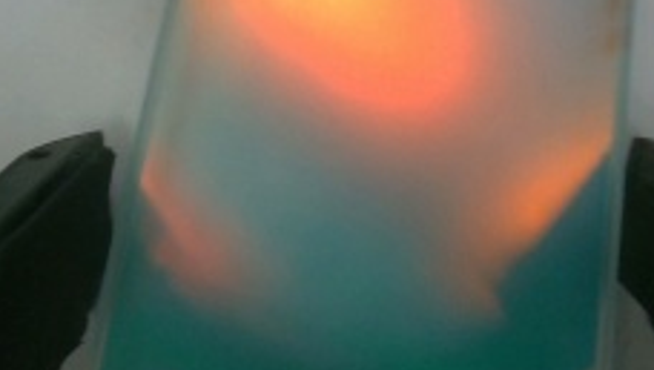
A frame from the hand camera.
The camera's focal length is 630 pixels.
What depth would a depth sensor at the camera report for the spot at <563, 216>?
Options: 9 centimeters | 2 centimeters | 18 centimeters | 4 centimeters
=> 9 centimeters
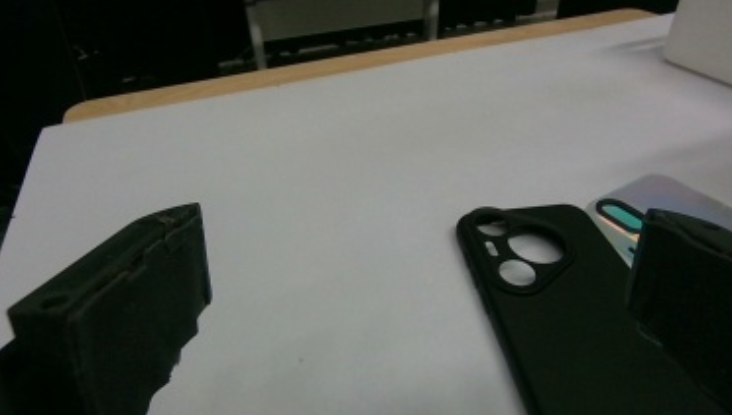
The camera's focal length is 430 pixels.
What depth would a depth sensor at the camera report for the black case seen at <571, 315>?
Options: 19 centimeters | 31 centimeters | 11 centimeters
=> 19 centimeters
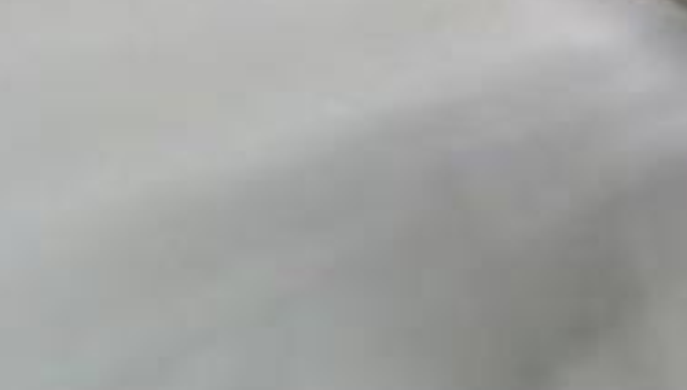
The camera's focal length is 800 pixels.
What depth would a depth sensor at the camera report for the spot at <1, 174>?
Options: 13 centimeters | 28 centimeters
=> 28 centimeters
